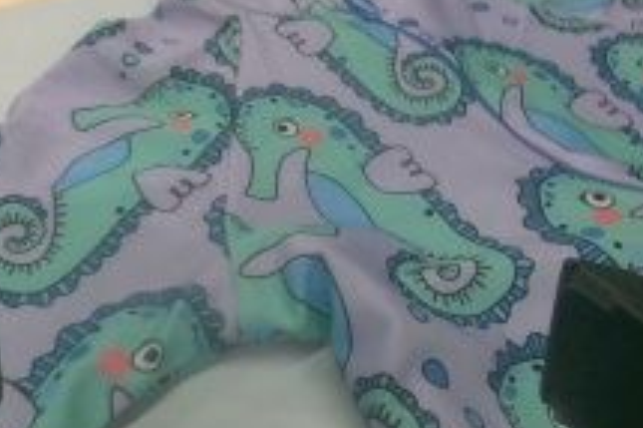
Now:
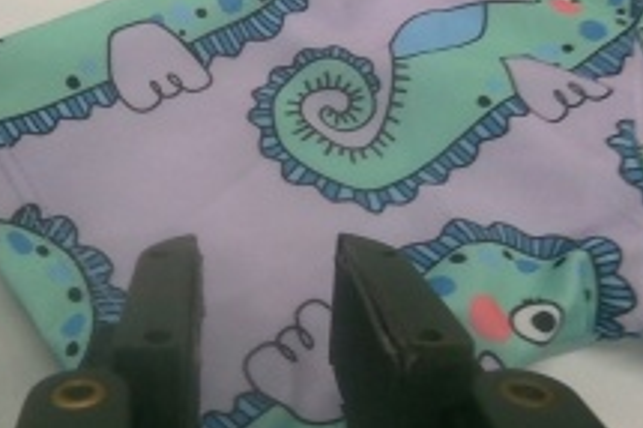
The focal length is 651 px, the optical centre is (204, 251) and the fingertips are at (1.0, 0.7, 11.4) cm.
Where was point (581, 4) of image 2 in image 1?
[197, 117]
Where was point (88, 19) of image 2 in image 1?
out of view
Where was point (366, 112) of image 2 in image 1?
[39, 234]
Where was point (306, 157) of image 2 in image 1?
out of view
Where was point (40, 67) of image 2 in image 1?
out of view
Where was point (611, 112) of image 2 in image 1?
[211, 192]
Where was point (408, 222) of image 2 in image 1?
[69, 308]
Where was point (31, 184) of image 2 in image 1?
out of view
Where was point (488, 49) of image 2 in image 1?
[129, 168]
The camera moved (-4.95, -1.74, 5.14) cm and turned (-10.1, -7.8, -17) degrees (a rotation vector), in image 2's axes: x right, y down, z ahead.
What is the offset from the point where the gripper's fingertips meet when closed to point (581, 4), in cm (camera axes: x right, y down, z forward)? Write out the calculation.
Same point in image 1: (197, 117)
Lens distortion: small
With the camera's turn undone = (197, 117) rotated by (10.1, 7.8, 17) degrees = (347, 8)
Disparity in x = 347 - 581 = -234 px
Pixels from centre = 347 - 204 = 143 px
Depth = (focal length * move right - pixels from centre * move ahead) / disparity = (651 * (-4.95) - 143 * 5.14) / (-234) = (-3222.45 - 735.02) / (-234) = -3957.47 / (-234) = 16.9 cm
Right of the camera = (x - centre x) * depth / focal length = (581 - 204) * 16.9 / 651 = 9.8 cm
Down from the camera = (y - centre y) * depth / focal length = (4 - 251) * 16.9 / 651 = -6.4 cm
Offset = (right, down, depth) - fingertips = (9.8, -6.4, 16.9) - (1.0, 0.7, 11.4) = (8.8, -7.1, 5.5) cm
Between the fingers? no
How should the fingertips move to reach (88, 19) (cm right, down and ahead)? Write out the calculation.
Same point in image 1: out of view, so can't triangulate
Estimated depth: about 14.3 cm
Right of the camera = (x - centre x) * depth / focal length = (88 - 204) * 14.3 / 651 = -2.5 cm
Down from the camera = (y - centre y) * depth / focal length = (19 - 251) * 14.3 / 651 = -5.1 cm
Offset = (right, down, depth) - fingertips = (-2.5, -5.1, 14.3) - (1.0, 0.7, 11.4) = (-3.5, -5.8, 2.9) cm
Between the fingers? no
